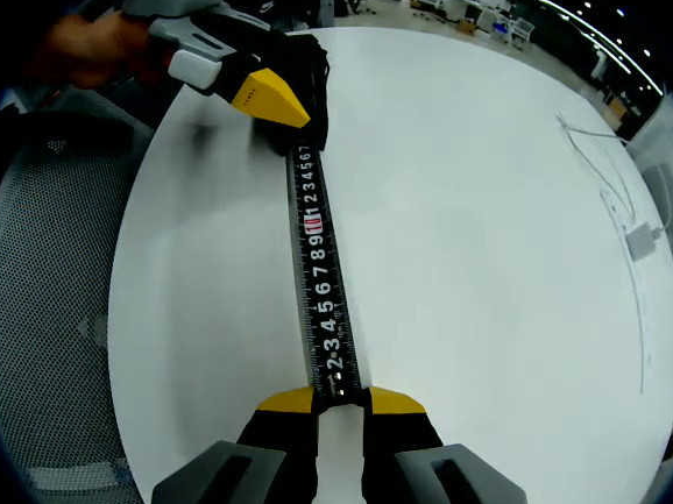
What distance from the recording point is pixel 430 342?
125 mm

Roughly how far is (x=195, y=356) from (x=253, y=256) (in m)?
0.075

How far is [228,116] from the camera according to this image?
7.82 inches

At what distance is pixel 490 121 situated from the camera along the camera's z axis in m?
0.190

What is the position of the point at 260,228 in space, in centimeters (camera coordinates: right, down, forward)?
(-4.9, -1.5, 15.3)

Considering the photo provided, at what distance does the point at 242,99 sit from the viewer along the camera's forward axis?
12.8 centimetres

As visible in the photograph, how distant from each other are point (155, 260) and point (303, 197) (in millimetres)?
123

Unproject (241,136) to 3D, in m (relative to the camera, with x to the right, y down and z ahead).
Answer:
(-0.082, -0.100, 0.186)

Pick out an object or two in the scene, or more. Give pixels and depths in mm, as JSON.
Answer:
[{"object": "blade", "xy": [314, 248], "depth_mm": 128}]

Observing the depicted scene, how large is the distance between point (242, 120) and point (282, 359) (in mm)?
203

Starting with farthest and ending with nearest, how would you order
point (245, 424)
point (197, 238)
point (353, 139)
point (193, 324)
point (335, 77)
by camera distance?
point (335, 77), point (353, 139), point (197, 238), point (193, 324), point (245, 424)

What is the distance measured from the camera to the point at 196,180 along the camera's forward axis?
17.2 centimetres

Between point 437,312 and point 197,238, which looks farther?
point 197,238

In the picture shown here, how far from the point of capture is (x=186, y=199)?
0.166 m

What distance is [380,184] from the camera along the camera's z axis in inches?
6.37

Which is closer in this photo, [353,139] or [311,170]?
[311,170]

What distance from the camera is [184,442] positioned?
10.3 cm

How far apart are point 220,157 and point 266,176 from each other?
2.06 inches
